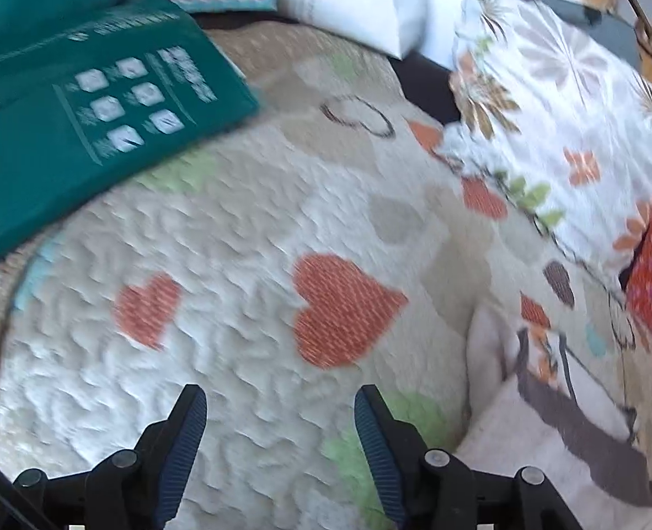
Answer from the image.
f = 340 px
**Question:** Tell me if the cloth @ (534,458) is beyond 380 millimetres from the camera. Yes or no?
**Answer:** No.

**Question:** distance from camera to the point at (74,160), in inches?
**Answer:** Roughly 7.3 inches.

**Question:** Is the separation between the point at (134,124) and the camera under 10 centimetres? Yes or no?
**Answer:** No.

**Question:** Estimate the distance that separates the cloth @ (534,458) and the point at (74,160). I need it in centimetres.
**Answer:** Roughly 39.6 centimetres.

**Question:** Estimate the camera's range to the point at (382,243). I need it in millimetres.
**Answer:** Roughly 292 millimetres.

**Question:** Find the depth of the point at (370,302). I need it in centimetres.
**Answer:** Roughly 24.4 centimetres.

